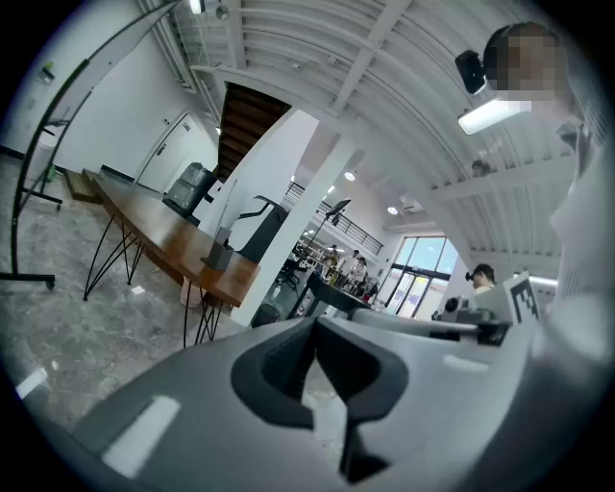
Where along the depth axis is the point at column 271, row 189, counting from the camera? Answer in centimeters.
Estimated at 303.3 centimeters.
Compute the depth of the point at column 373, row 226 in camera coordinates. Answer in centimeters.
I'd estimate 681.7 centimeters.
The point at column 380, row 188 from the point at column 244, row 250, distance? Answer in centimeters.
Close to 636.2 centimeters.
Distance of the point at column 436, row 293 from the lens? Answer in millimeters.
Maybe 4302 millimeters.
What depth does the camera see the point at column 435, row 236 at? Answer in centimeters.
Depth: 544.9 centimeters.
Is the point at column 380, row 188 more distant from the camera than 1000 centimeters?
no
